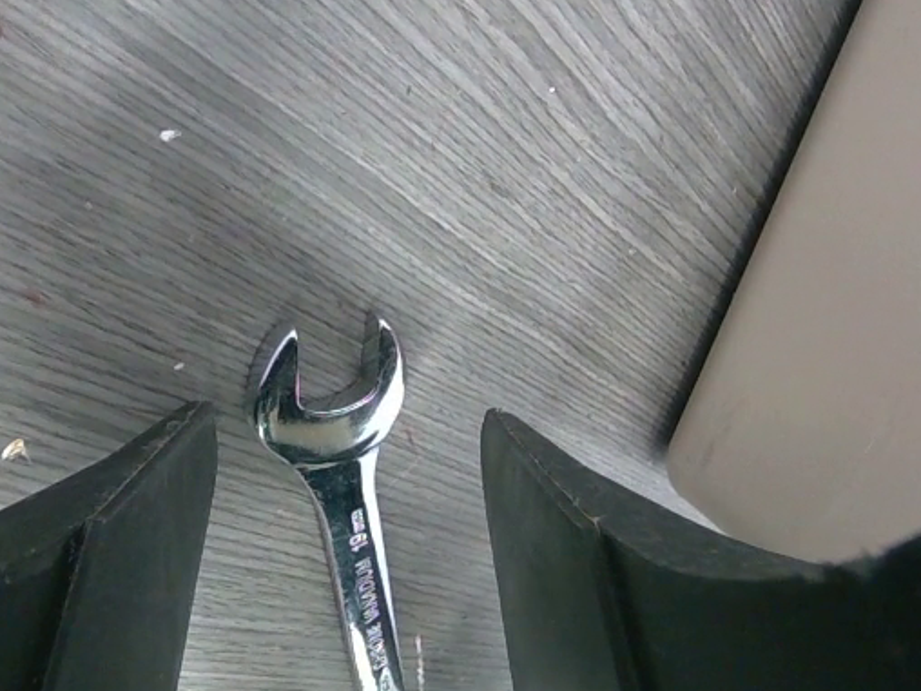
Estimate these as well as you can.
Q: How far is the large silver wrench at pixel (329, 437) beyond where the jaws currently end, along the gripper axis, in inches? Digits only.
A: 0.2
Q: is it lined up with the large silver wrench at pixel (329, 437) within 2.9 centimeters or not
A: Yep
